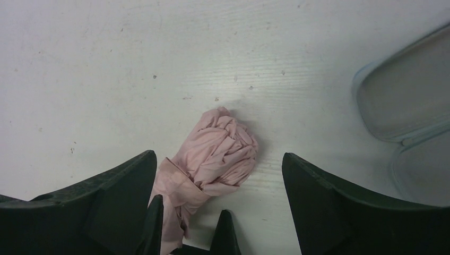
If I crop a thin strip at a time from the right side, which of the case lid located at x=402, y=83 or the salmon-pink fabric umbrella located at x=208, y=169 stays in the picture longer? the salmon-pink fabric umbrella
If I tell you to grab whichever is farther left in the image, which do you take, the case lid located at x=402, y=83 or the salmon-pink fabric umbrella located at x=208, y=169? the salmon-pink fabric umbrella
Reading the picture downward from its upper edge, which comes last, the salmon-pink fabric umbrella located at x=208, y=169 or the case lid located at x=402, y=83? the salmon-pink fabric umbrella
